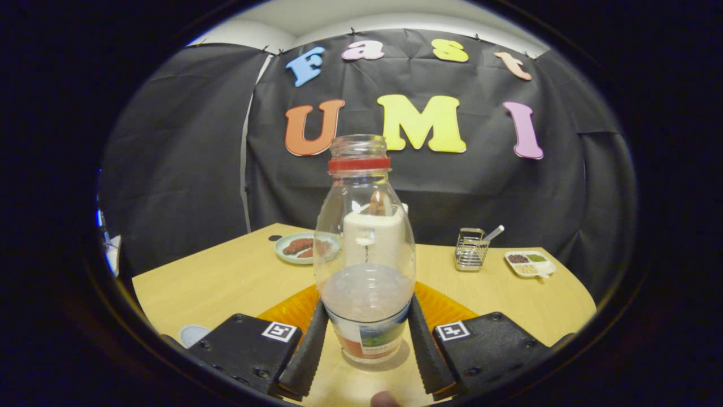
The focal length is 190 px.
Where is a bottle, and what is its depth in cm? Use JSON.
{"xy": [365, 263], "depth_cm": 9.0}
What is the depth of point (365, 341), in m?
0.10
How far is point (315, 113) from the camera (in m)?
0.76
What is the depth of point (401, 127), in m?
0.64
